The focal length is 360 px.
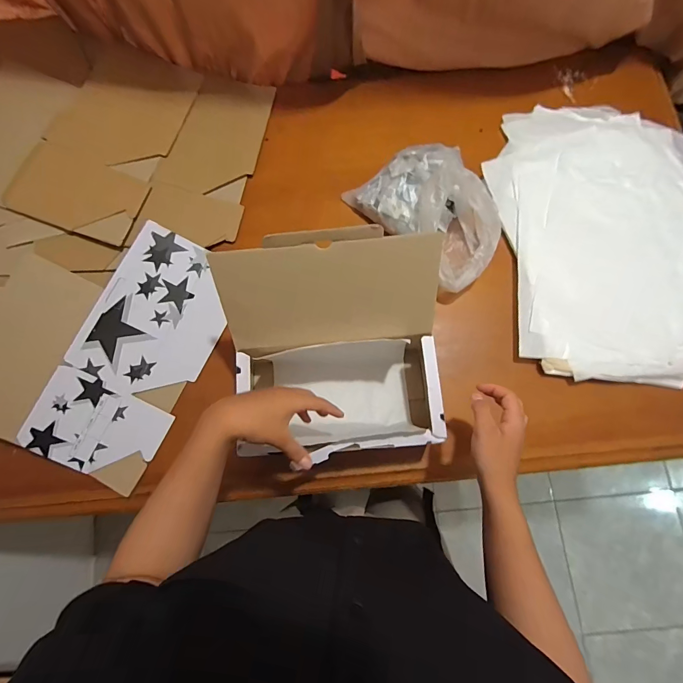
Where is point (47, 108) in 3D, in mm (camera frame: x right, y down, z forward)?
(-577, -452, 702)

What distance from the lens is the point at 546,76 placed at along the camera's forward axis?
0.76 m

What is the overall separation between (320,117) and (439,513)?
1229 mm

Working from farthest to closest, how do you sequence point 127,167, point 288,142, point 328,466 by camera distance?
1. point 288,142
2. point 127,167
3. point 328,466

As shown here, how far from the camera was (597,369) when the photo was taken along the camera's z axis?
1.937 ft

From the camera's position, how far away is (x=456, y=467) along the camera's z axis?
56.1 centimetres

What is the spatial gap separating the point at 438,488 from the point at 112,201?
1.27 m

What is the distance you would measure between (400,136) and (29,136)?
71.4cm

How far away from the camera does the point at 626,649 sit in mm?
1166

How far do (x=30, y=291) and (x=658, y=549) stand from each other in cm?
187.0

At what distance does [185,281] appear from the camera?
630 millimetres

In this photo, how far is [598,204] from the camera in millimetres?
649

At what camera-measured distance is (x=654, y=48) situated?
0.73 metres

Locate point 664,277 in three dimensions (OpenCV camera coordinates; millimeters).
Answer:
(528, -102, 614)

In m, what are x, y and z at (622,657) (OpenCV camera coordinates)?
(0.907, 1.028, 1.162)

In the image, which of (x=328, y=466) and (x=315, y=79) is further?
(x=315, y=79)

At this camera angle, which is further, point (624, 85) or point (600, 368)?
point (624, 85)

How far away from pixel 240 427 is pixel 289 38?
70.1 centimetres

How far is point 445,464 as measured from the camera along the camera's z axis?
1.846ft

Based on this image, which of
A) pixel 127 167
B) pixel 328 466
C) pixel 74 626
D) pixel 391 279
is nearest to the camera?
pixel 74 626

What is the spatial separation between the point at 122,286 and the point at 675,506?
177.5cm

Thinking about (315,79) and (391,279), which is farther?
(315,79)

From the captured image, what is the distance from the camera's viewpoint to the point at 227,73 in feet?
2.39
